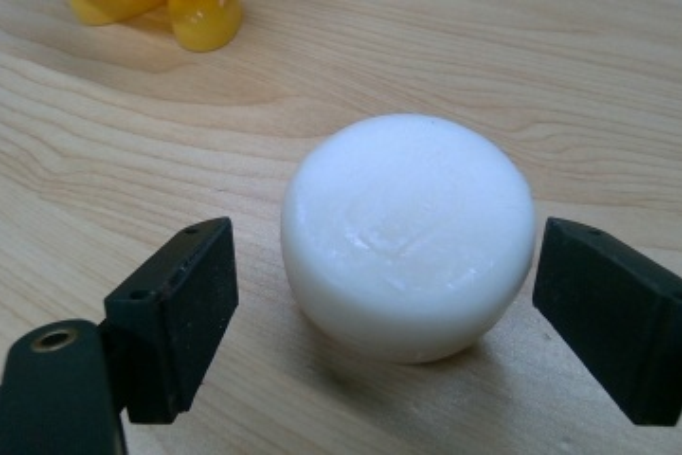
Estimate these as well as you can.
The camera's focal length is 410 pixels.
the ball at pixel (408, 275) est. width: 2.4 inches
